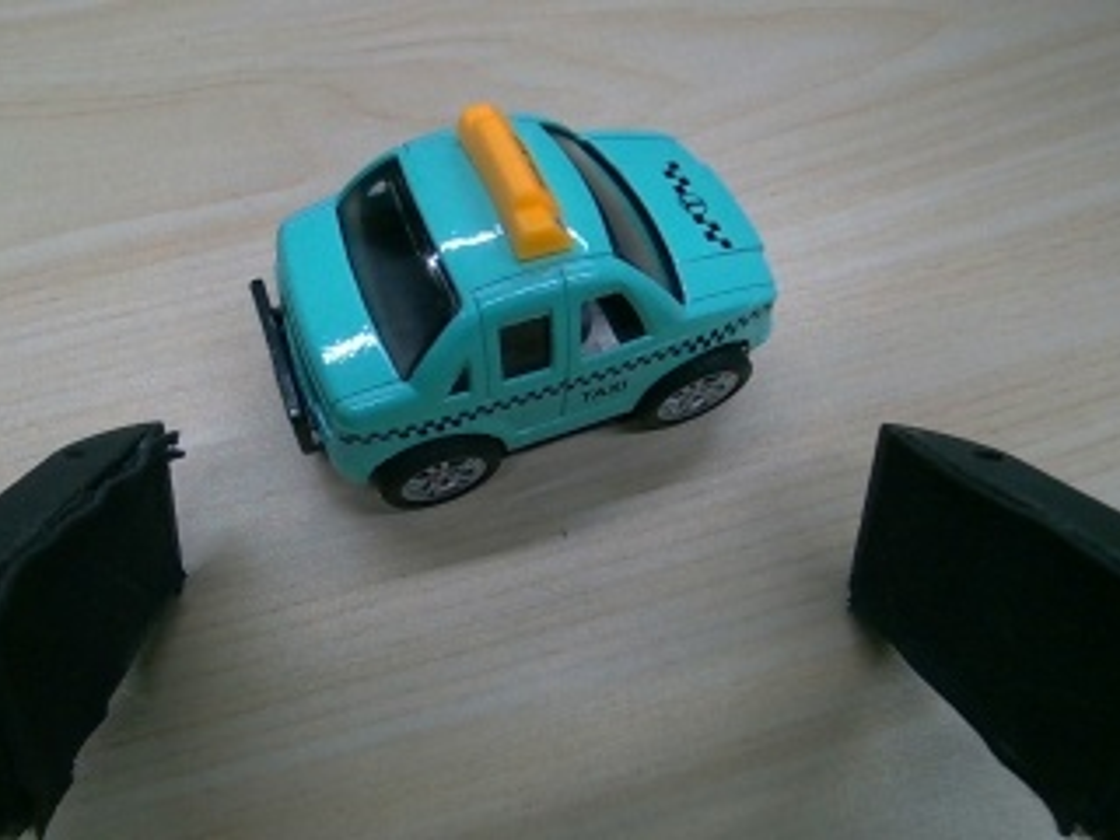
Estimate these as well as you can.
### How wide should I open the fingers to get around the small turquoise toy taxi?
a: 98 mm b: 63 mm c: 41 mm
c

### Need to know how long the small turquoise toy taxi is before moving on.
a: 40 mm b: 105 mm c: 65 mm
c

